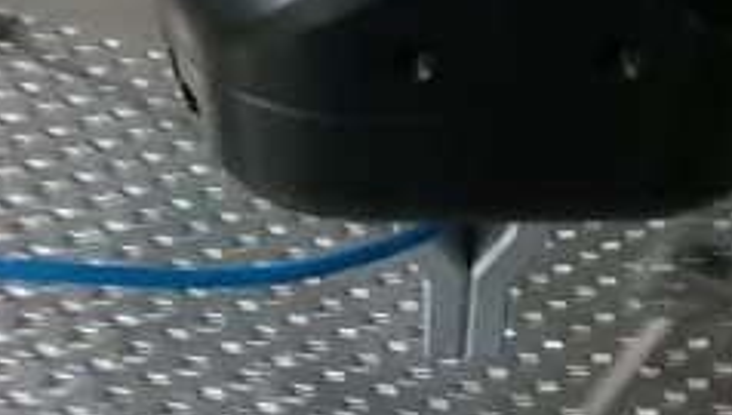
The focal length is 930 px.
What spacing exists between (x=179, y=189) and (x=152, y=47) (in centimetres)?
8.8

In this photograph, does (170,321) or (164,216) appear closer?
(170,321)

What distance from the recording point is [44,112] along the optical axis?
1.337ft

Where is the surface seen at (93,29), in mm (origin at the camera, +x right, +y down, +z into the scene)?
(-125, -82, 442)

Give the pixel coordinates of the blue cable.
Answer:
(35, 265)

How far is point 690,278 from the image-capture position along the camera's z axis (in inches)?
9.28

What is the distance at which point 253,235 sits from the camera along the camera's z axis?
37.8cm

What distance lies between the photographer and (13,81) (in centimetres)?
41.3

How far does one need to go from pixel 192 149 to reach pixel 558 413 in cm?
18.8

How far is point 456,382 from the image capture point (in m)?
0.349

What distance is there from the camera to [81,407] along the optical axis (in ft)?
1.046

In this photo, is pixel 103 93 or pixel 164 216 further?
pixel 103 93

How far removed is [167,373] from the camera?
1.089 feet

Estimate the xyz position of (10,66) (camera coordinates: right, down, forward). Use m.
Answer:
(-0.155, -0.061, 0.420)

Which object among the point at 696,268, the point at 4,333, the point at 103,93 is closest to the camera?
the point at 696,268

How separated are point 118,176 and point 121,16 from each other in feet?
0.329

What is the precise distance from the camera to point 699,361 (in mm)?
371
